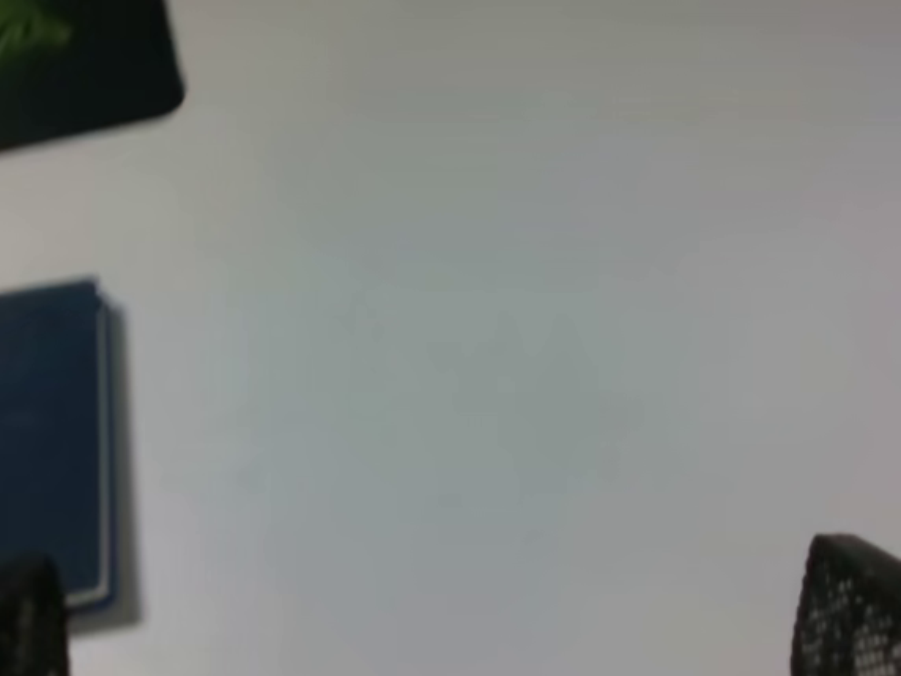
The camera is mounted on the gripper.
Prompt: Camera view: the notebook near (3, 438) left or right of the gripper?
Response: Left

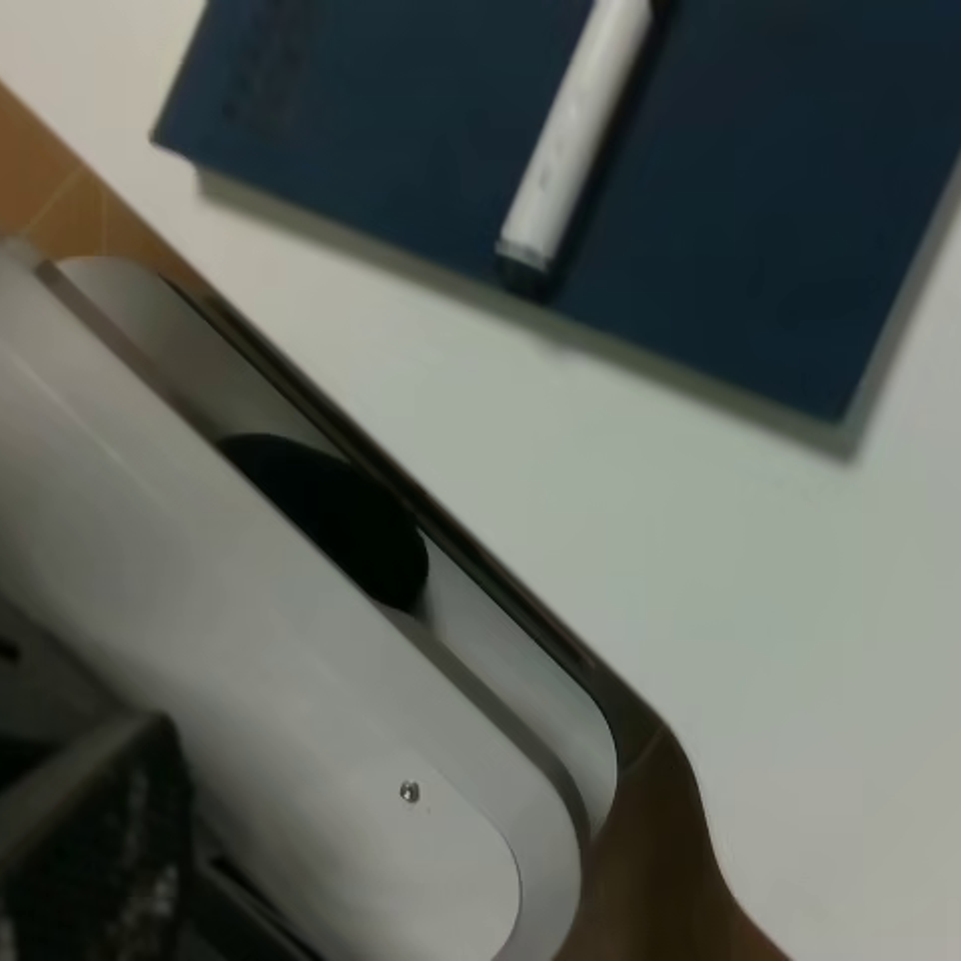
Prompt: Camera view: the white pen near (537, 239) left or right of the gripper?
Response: Left

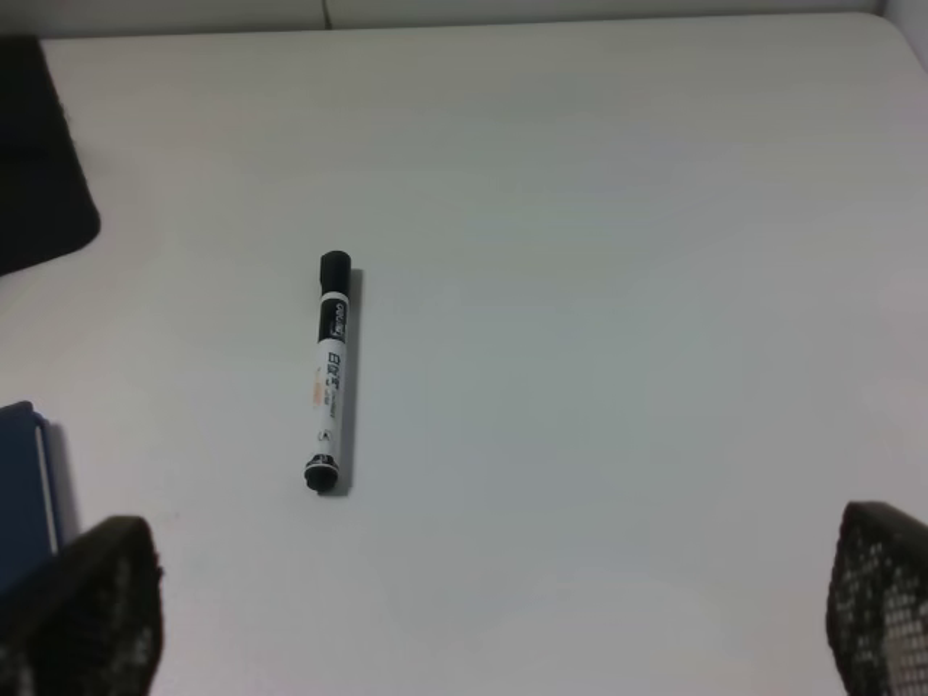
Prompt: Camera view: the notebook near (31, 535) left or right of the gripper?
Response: Left

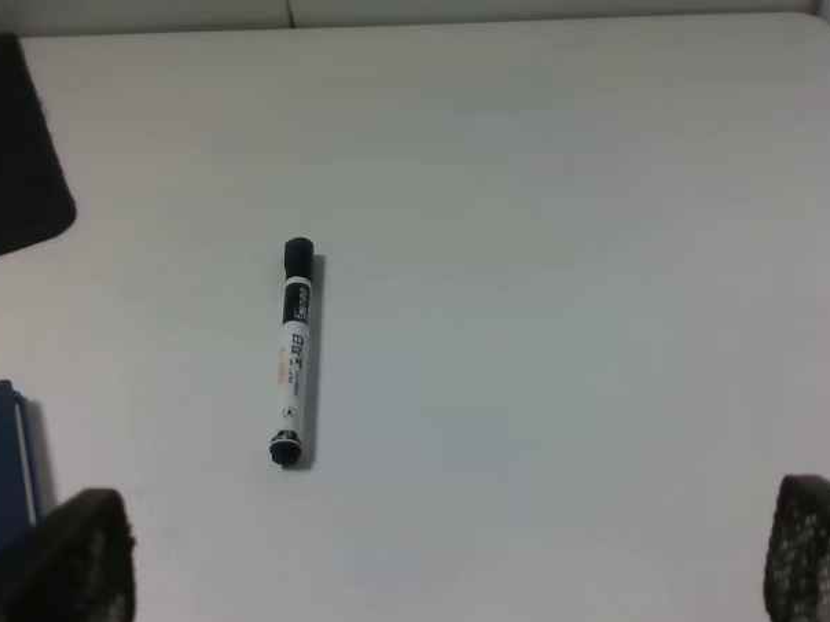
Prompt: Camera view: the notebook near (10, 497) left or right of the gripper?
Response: Left

